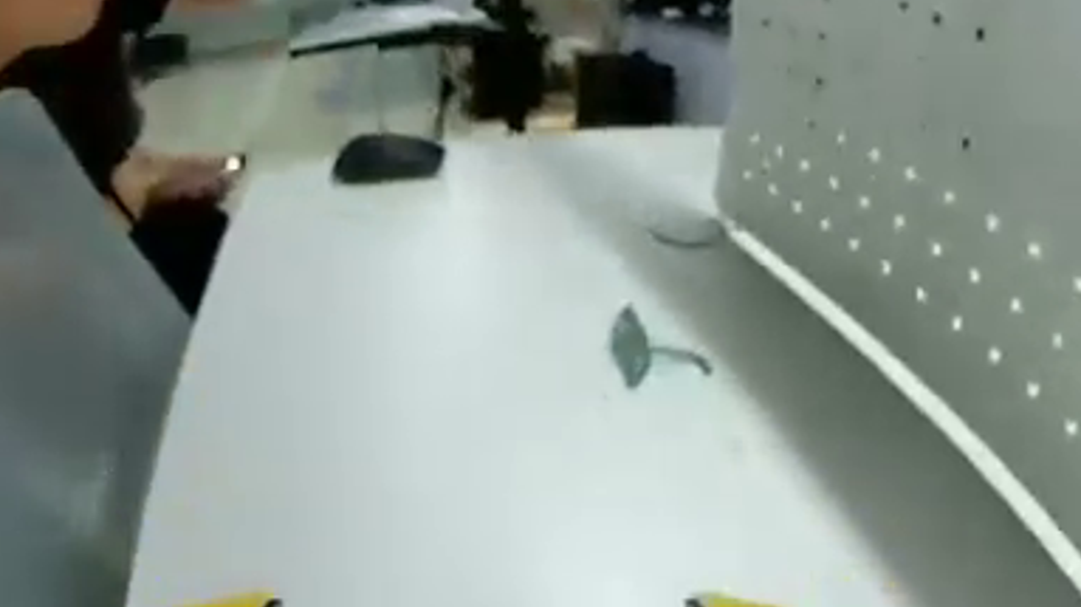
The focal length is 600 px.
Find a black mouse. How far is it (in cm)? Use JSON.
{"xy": [379, 156], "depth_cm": 48.6}
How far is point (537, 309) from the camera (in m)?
0.320
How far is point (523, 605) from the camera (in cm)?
17.5
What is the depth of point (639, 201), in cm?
44.4
